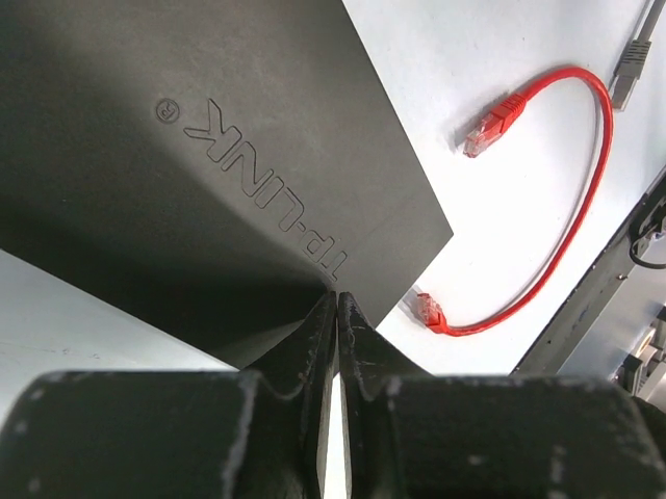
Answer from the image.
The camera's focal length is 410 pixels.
1. closest to cam between pixel (x=57, y=331) and pixel (x=120, y=157)?
Pixel (x=120, y=157) is closer.
2. closest to cam between pixel (x=639, y=355) and pixel (x=488, y=180)?
Pixel (x=488, y=180) is closer.
3. closest to cam between pixel (x=49, y=188) and pixel (x=179, y=265)?
Pixel (x=49, y=188) is closer.
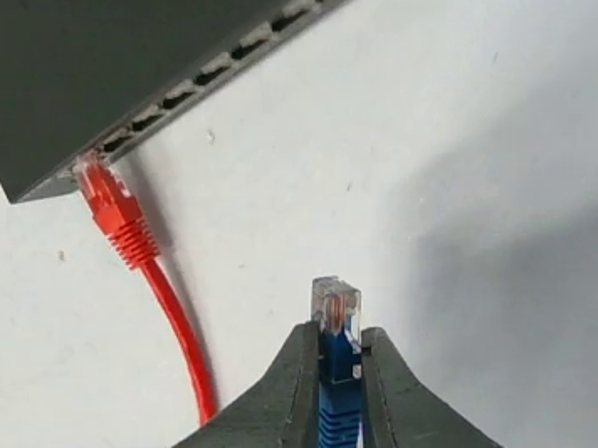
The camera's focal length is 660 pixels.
4. closest to cam between pixel (x=31, y=437) and pixel (x=340, y=71)?
Pixel (x=340, y=71) is closer.
5. closest to cam between pixel (x=499, y=168) and pixel (x=251, y=56)?
Pixel (x=499, y=168) is closer.
6. closest to cam between pixel (x=516, y=237) and pixel (x=293, y=277)?
Pixel (x=516, y=237) is closer.
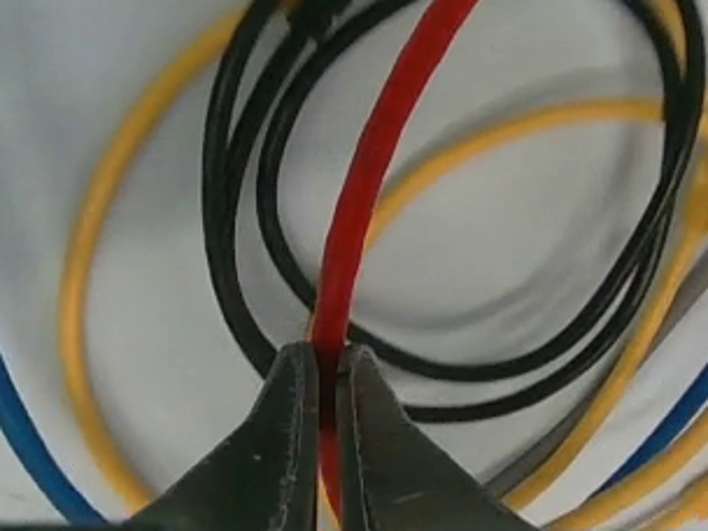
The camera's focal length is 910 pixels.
7. closest to cam between pixel (x=280, y=343) and pixel (x=199, y=54)?
Pixel (x=199, y=54) is closer.
8. closest to cam between pixel (x=616, y=350) and pixel (x=68, y=508)?
Pixel (x=68, y=508) is closer.
